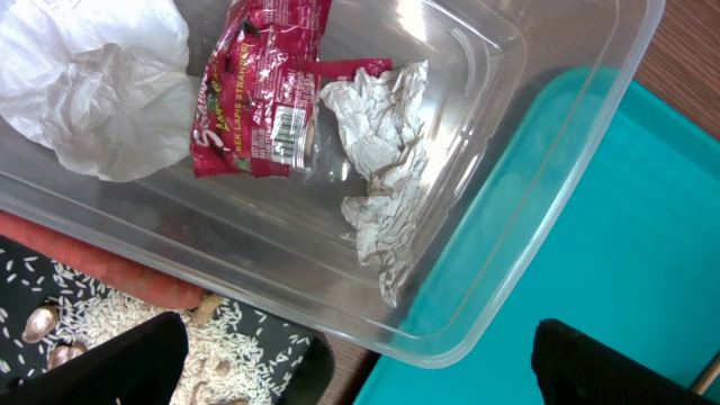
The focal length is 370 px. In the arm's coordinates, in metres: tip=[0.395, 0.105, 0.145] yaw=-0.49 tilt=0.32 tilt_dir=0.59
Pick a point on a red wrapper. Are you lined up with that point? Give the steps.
Red wrapper: at (260, 91)
Spot straight below the gripper: (324, 216)
Error right in the image: about -0.036 m
Error up in the image: about 0.074 m
Image right, in the arm's axes = (cos(yaw), sin(yaw)) = (cos(-0.49), sin(-0.49)) = (0.882, -0.471)
Image up, in the arm's axes = (-sin(yaw), cos(yaw)) = (0.471, 0.882)
Move = error right * image right + error up * image up = -0.036 * (0.882, -0.471) + 0.074 * (0.471, 0.882) = (0.003, 0.082) m
Goal = tip + move = (0.395, 0.105) + (0.003, 0.082) = (0.398, 0.187) m
Distance to move = sqrt(0.003^2 + 0.082^2) = 0.082 m
Lined up (within 0.02 m)? 0.082 >= 0.02, so no
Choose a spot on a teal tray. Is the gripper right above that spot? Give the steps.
Teal tray: at (585, 214)
Spot straight below the gripper: (324, 216)
Error right in the image: about 0.192 m
Error up in the image: about -0.004 m
Image right, in the arm's axes = (cos(yaw), sin(yaw)) = (cos(-0.49), sin(-0.49)) = (0.882, -0.471)
Image up, in the arm's axes = (-sin(yaw), cos(yaw)) = (0.471, 0.882)
Move = error right * image right + error up * image up = 0.192 * (0.882, -0.471) + (-0.004) * (0.471, 0.882) = (0.167, -0.094) m
Goal = tip + move = (0.395, 0.105) + (0.167, -0.094) = (0.562, 0.011) m
Distance to move = sqrt(0.167^2 + (-0.094)^2) = 0.192 m
Lined up (within 0.02 m)? 0.192 >= 0.02, so no
